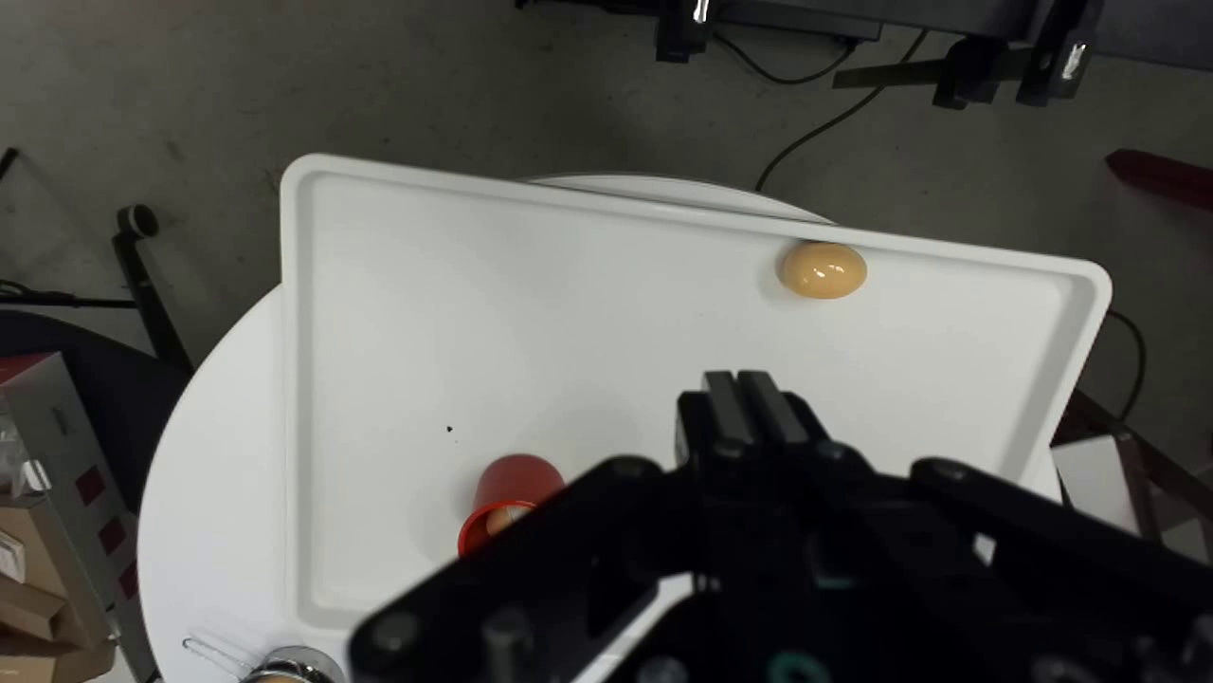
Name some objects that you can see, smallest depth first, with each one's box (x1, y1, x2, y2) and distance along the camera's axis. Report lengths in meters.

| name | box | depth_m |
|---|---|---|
| brown egg | [780, 242, 867, 299] | 0.549 |
| white plastic tray | [281, 156, 1111, 632] | 0.601 |
| cardboard box | [0, 353, 156, 680] | 0.862 |

